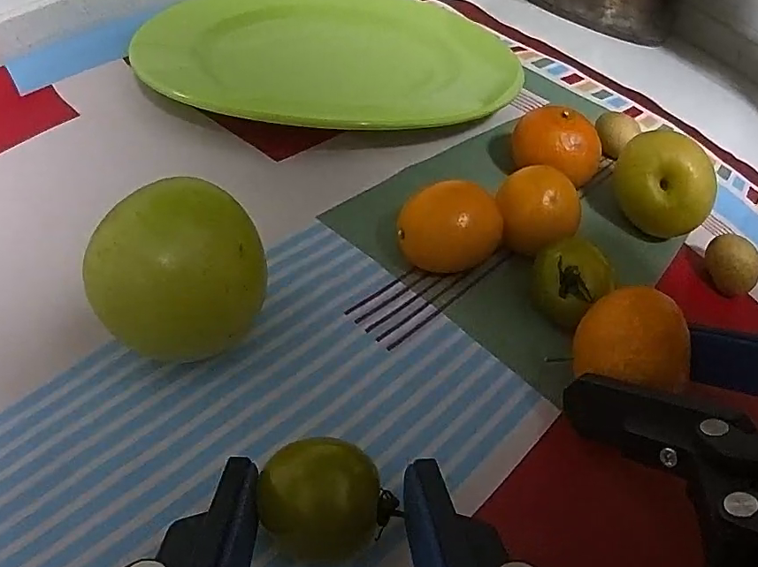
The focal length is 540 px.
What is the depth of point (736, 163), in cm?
28.6
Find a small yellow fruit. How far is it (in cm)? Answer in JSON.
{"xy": [732, 260], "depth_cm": 18.3}
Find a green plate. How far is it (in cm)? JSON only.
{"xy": [271, 52], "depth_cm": 28.3}
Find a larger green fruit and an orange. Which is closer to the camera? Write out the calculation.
Larger green fruit: pixel (172, 268), depth ≈ 12.3 cm
Orange: pixel (447, 223), depth ≈ 16.7 cm
Depths: 12.3 < 16.7
Answer: larger green fruit
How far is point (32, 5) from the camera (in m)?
0.25
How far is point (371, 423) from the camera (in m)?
0.15
